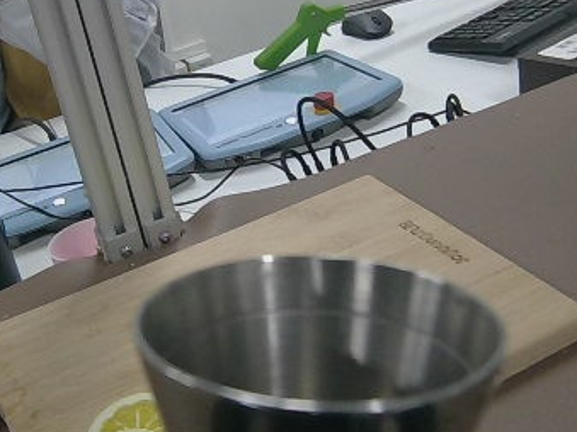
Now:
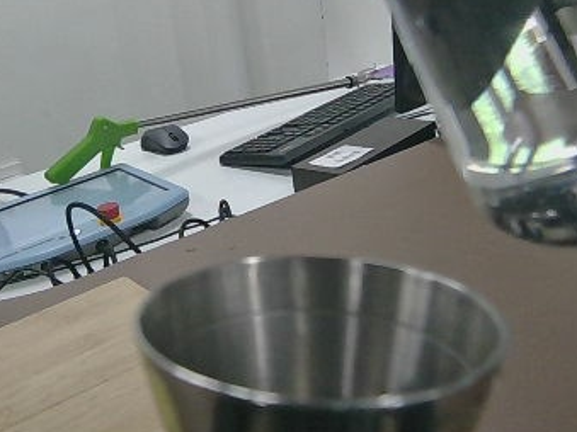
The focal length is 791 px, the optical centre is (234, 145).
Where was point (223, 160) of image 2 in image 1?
[433, 46]
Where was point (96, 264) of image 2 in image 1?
[322, 154]
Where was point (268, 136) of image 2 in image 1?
[481, 21]
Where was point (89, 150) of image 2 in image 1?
[297, 37]
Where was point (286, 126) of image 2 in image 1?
[501, 10]
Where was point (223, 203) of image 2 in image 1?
[452, 97]
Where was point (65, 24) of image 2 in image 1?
out of view
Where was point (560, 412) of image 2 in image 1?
out of view
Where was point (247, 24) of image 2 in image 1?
out of view
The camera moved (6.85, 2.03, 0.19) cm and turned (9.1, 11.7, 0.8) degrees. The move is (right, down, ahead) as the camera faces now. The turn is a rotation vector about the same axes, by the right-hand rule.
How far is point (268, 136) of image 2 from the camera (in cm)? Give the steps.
In image 1: (481, 21)
Lens distortion: small
Corrected for the turn = (481, 21) rotated by (-9.1, -11.7, -0.8) degrees = (309, 148)
Shift in x = 309 − 268 = 41 px
Pixels from centre = 309 − 234 = 75 px
Depth = (focal length × move right − pixels from centre × move ahead) / shift = (791 × 6.85 − 75 × 0.19) / 41 = (5418.35 − 14.25) / 41 = 5404.1 / 41 = 131.8 cm
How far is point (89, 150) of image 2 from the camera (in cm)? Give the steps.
In image 1: (297, 37)
Lens distortion: small
Corrected for the turn = (297, 37) rotated by (-9.1, -11.7, -0.8) degrees = (134, 164)
Shift in x = 134 − 89 = 45 px
Pixels from centre = 134 − 234 = -100 px
Depth = (focal length × move right − pixels from centre × move ahead) / shift = (791 × 6.85 − (-100) × 0.19) / 45 = (5418.35 − (-19)) / 45 = 5437.35 / 45 = 120.8 cm
